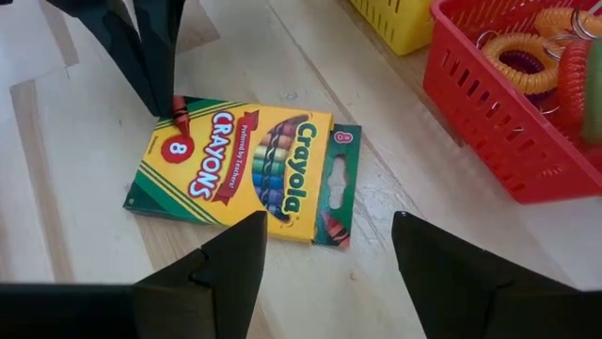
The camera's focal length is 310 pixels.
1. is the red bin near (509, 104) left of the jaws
Nope
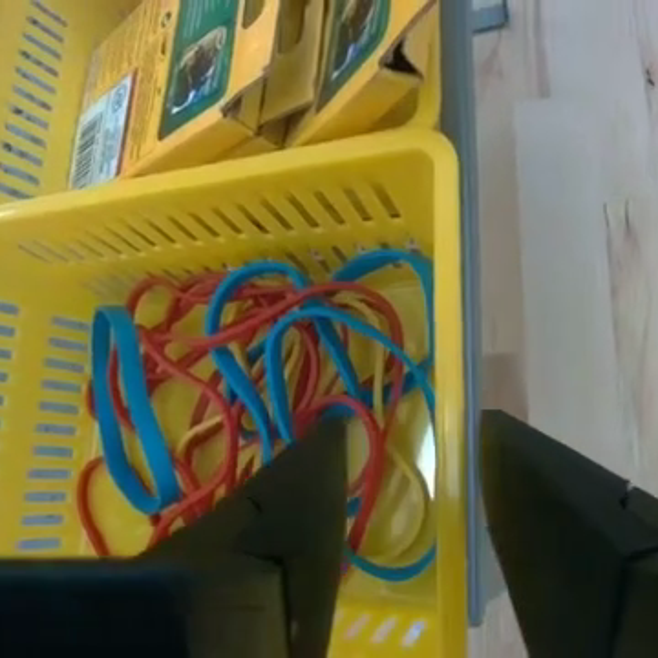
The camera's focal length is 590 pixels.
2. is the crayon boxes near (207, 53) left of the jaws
Yep
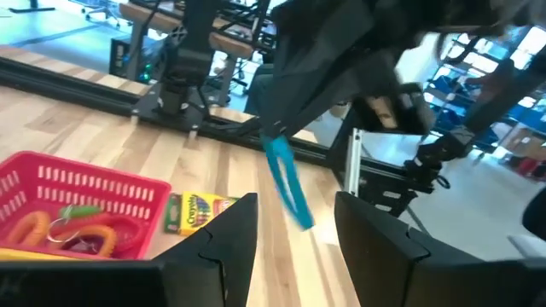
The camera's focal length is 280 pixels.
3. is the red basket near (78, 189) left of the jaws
Yep
